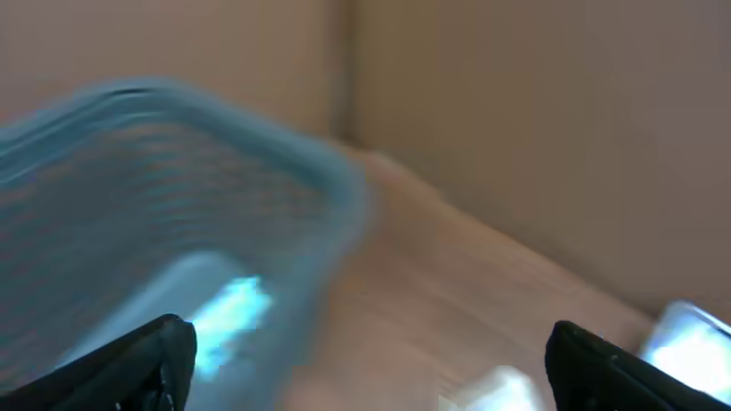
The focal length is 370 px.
Query: side-to-side offset of the grey basket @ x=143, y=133 from fingertips
A) 224mm to the left
B) 224mm to the right
Result: A
Query: what's the forward distance to the grey basket from the fingertips along the gripper's axis
A) 180mm
B) 293mm
C) 475mm
D) 773mm
Result: B
